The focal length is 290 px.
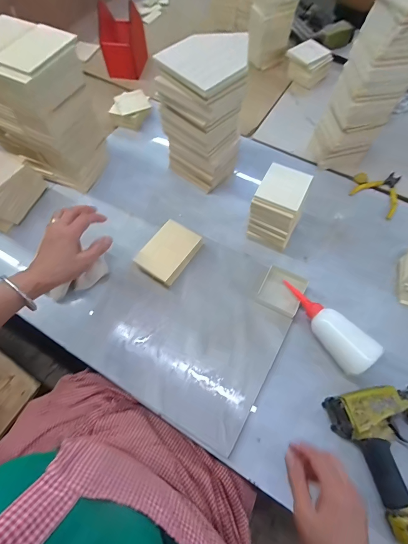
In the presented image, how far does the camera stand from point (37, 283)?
370 mm

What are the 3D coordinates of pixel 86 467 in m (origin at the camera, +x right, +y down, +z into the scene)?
(-0.104, 0.172, 0.257)

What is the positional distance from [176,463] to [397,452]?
31.6 cm

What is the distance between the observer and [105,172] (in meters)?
0.67

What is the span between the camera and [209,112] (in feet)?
1.46

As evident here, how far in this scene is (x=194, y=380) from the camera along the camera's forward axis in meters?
0.45

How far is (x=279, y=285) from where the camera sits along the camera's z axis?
1.665ft

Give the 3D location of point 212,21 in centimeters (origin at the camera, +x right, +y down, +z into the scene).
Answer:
(2.6, -76.0, 88.4)

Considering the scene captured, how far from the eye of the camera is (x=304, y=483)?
1.021 ft

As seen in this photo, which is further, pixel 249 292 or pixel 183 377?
pixel 249 292

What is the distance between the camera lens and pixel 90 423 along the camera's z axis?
0.42 m

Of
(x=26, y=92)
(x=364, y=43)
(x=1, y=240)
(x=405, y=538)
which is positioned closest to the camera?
(x=405, y=538)

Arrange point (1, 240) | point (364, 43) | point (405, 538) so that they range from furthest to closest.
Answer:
point (1, 240) > point (364, 43) > point (405, 538)

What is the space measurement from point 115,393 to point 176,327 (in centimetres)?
14.2

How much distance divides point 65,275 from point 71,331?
144 millimetres

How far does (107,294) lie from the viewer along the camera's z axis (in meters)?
0.53

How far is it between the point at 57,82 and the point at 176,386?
51.1 cm

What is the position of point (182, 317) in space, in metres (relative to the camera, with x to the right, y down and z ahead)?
(-0.036, 0.078, 0.499)

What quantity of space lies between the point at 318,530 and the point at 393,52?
2.127ft

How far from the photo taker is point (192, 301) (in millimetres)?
511

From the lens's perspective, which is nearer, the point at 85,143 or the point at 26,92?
the point at 26,92

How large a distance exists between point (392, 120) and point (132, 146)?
653mm

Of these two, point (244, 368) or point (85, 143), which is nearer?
point (244, 368)
